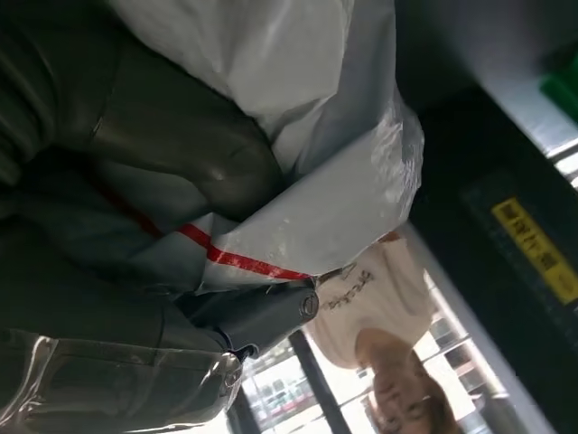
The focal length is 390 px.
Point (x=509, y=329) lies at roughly 0.29 meters from the camera.
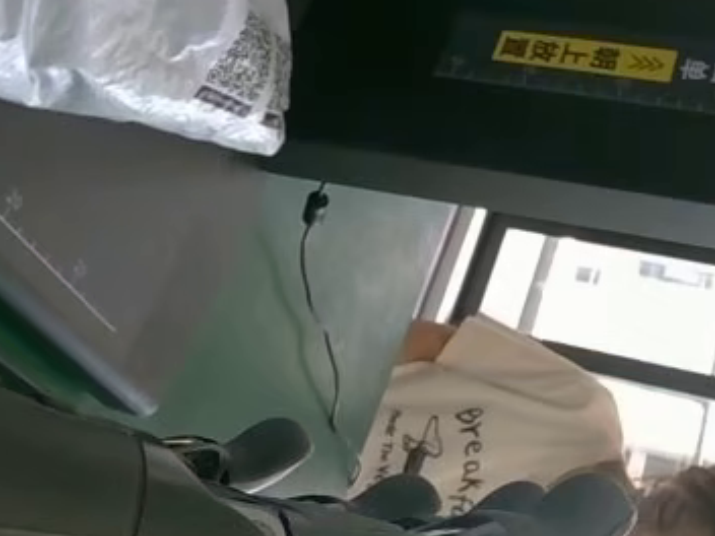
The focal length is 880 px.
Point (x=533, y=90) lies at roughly 0.44 meters from the camera.
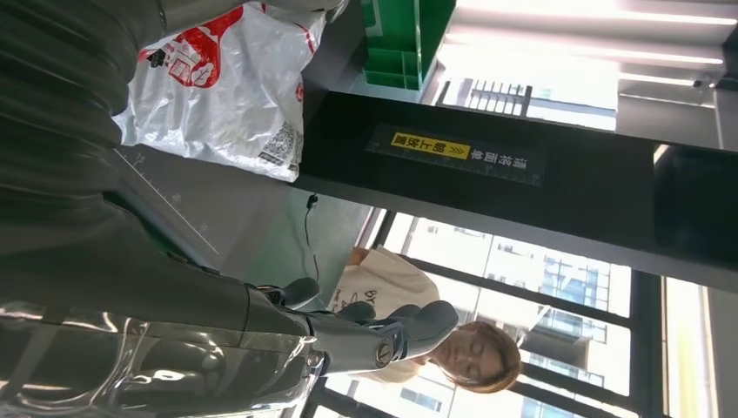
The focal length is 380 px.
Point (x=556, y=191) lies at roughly 0.39 meters from the camera.
